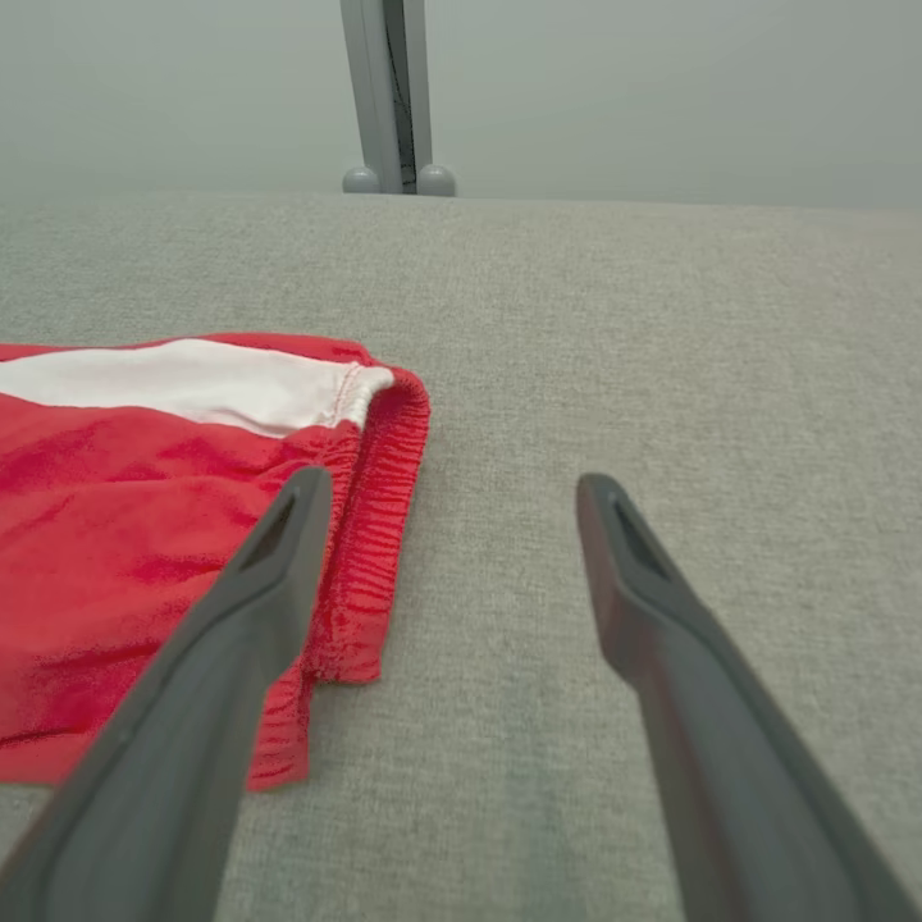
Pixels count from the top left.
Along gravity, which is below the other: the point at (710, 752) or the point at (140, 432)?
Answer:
point at (140, 432)
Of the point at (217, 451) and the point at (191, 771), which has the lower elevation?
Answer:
point at (217, 451)
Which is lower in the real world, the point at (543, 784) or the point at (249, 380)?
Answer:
point at (543, 784)
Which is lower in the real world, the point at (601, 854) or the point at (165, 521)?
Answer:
point at (601, 854)
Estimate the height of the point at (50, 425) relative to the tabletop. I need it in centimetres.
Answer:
2.5
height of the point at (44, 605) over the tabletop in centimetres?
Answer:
2.3
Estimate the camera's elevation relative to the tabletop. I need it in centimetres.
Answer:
16.4
